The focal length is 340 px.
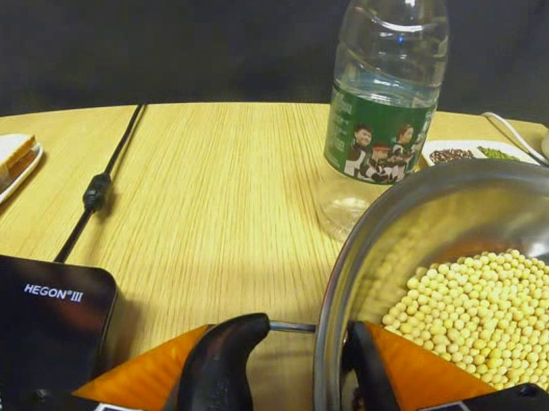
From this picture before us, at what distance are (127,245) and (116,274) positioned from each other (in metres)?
0.033

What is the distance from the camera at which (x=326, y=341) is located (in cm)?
11.1

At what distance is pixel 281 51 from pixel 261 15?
2.97 inches

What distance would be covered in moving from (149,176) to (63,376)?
0.835 feet

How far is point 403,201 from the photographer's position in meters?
0.169

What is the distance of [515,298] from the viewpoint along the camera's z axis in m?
0.183

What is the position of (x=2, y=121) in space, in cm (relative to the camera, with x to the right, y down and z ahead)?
(-50.8, -16.7, 44.9)

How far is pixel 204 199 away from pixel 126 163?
119 millimetres

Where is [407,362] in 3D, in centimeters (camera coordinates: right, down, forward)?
(4.9, 6.7, 10.4)

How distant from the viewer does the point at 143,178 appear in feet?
1.058

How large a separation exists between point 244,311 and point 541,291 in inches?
8.61

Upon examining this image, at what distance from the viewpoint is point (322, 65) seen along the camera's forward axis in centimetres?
49.3

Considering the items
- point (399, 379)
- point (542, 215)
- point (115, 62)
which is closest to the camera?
point (399, 379)

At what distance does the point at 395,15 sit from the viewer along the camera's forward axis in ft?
0.498

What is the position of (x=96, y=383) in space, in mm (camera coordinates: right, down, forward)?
(-62, 71, 89)

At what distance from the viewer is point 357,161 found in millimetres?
219

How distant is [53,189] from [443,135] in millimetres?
494

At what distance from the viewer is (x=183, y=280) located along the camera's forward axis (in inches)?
8.94

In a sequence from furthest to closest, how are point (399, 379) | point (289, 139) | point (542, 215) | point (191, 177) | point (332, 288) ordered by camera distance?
point (289, 139) → point (191, 177) → point (542, 215) → point (332, 288) → point (399, 379)

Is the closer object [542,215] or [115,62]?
[542,215]

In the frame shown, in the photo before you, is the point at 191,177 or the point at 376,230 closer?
the point at 376,230

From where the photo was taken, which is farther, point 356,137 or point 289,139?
point 289,139

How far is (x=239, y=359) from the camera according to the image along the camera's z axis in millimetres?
116
